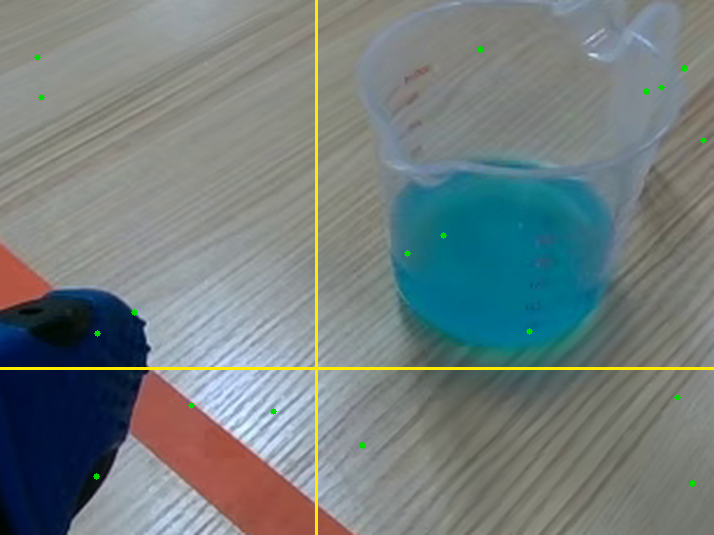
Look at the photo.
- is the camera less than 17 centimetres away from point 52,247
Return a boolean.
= False
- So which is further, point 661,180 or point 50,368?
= point 661,180
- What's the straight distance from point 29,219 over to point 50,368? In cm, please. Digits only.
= 29.2
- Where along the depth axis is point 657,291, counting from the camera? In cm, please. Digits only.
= 32.2
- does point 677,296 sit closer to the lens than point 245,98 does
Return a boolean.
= True
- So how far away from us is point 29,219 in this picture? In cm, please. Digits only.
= 37.0
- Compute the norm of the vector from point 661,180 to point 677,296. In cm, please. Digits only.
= 6.5
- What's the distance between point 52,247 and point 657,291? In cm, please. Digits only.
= 22.6
